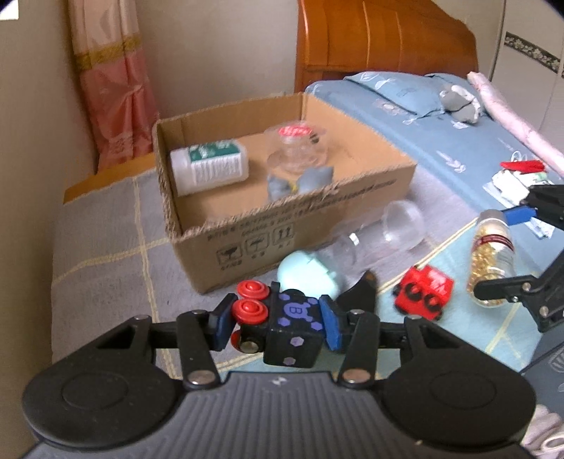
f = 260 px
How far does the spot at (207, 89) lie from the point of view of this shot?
1.055 m
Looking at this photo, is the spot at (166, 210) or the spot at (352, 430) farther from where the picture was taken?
the spot at (166, 210)
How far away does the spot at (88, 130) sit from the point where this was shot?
0.664 m
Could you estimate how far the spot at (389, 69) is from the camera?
1.164 m
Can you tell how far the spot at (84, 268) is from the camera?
0.228 m
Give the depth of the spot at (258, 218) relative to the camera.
0.193 m
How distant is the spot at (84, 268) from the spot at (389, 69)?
1.542 m
